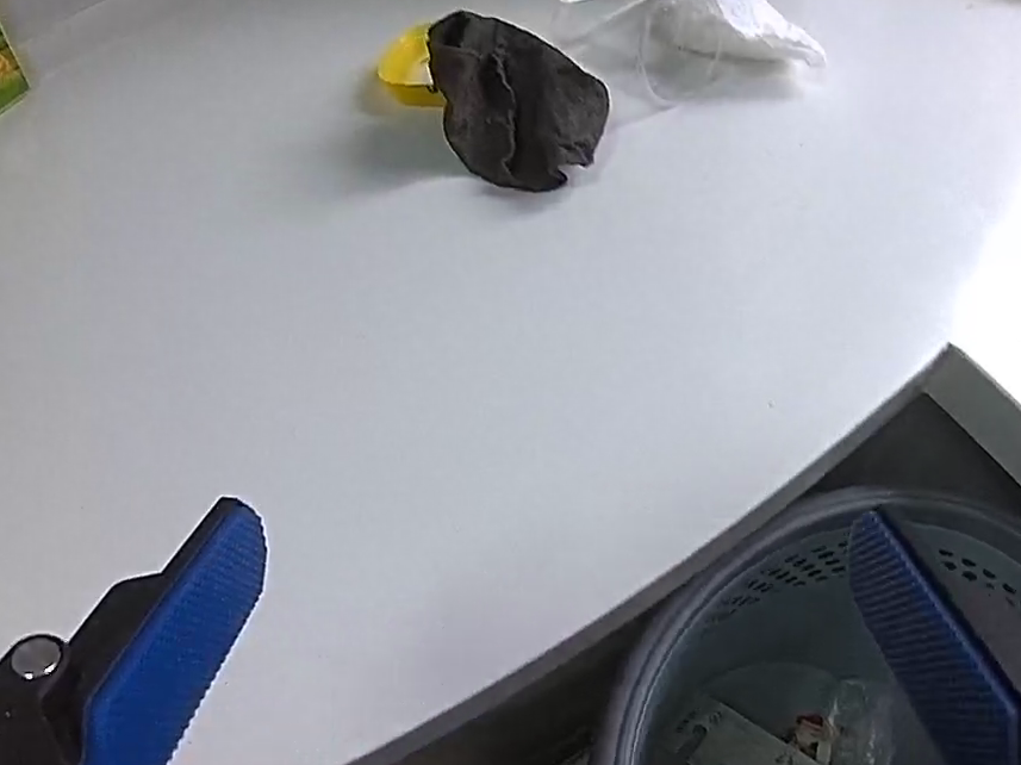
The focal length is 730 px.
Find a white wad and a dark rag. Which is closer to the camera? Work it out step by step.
White wad: at (738, 29), depth ≈ 40.1 cm
Dark rag: at (517, 100), depth ≈ 35.2 cm
Compare the depths: 35.2 < 40.1
Closer to the camera: dark rag
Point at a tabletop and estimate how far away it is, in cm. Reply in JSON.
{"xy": [380, 315], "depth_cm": 31.2}
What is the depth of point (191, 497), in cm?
25.3
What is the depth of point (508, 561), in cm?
23.9
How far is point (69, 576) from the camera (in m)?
0.227
